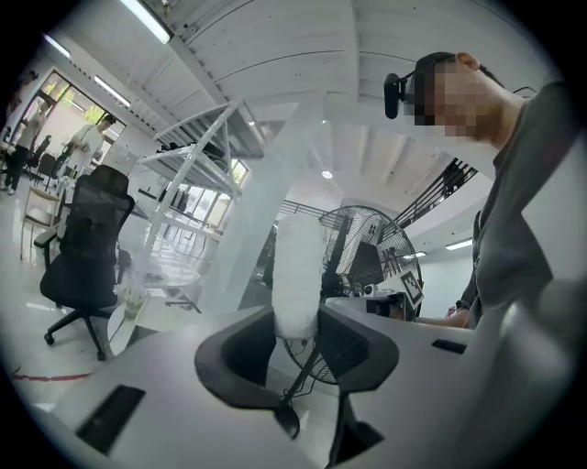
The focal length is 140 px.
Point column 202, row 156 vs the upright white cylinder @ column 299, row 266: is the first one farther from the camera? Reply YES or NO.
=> YES
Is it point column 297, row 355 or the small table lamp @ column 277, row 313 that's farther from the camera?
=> not in view
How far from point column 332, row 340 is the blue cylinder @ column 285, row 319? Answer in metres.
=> not found
